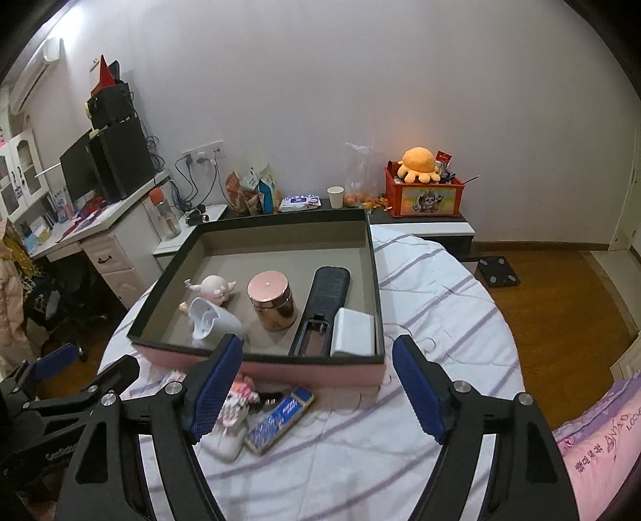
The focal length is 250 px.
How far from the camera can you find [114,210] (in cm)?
73.3

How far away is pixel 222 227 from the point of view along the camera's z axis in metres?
0.364

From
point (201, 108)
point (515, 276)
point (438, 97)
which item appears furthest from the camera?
point (515, 276)

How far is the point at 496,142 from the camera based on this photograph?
83.9cm

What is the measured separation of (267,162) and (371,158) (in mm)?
473

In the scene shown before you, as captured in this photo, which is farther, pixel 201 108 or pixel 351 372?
pixel 201 108

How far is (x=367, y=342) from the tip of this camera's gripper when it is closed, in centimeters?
9.6

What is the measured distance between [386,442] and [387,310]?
0.142 meters

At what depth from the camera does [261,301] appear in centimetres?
22.9

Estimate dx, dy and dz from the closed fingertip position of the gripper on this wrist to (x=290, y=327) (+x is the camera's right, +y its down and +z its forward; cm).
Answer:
(-2.8, 2.0, 13.2)

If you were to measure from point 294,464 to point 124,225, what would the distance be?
1.051 meters

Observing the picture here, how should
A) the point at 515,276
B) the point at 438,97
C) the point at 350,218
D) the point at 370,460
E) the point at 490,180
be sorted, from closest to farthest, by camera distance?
the point at 370,460, the point at 350,218, the point at 438,97, the point at 490,180, the point at 515,276

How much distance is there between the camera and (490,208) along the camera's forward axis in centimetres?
108.5

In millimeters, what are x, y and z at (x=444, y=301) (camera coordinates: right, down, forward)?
(150, 30, 258)

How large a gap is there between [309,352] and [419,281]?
0.521ft

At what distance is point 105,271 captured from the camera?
2.738ft

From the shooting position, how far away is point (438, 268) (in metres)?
0.297

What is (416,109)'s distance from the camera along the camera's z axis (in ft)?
2.676

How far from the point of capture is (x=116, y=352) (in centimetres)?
25.0

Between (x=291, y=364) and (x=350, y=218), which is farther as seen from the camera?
(x=350, y=218)

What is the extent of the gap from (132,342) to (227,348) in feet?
0.674

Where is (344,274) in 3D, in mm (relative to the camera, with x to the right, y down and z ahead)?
(35, 0, 296)

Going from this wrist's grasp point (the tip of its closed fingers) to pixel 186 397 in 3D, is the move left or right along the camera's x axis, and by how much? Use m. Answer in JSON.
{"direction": "left", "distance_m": 0.045}

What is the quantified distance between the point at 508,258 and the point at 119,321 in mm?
2545

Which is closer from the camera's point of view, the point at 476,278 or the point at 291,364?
the point at 291,364

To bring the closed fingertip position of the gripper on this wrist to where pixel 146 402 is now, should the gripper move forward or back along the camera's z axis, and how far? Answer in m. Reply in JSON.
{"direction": "back", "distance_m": 0.064}

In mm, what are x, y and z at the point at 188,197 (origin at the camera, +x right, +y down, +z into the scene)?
(-677, -414, 1151)
